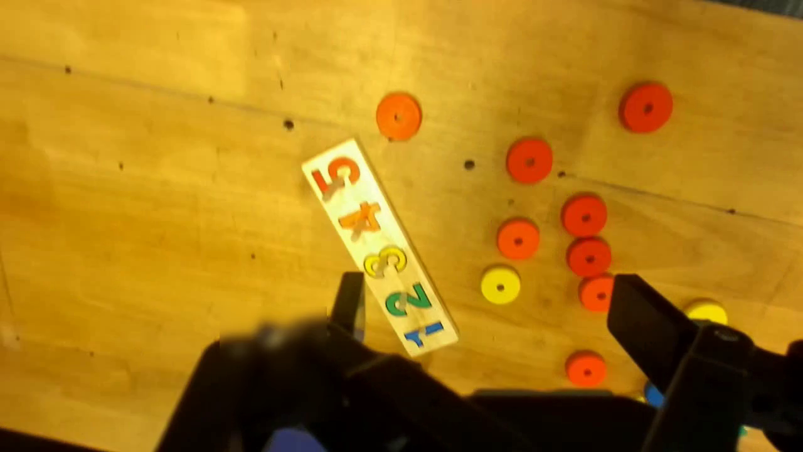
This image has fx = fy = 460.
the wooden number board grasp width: 5 cm.
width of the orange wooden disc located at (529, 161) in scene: 4 cm.
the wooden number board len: 22 cm.
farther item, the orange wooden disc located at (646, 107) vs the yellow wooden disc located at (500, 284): The yellow wooden disc.
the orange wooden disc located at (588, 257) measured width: 4 cm.
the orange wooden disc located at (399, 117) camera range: 38 cm.
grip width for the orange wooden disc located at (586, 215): 4 cm.
